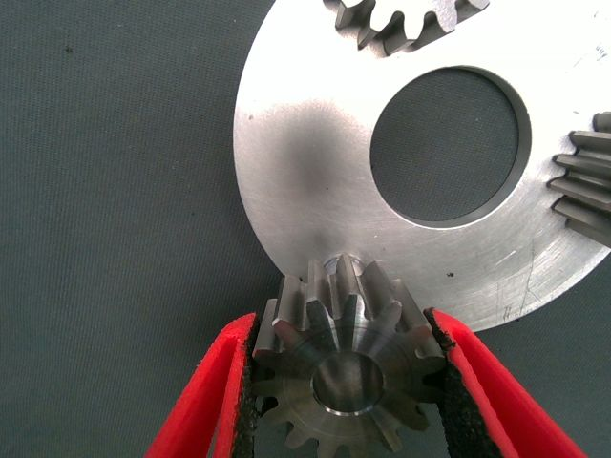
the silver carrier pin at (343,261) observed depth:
95 mm.
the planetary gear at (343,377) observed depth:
80 mm.
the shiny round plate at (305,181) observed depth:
114 mm.
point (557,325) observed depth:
137 mm.
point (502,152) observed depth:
116 mm.
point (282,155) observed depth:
111 mm.
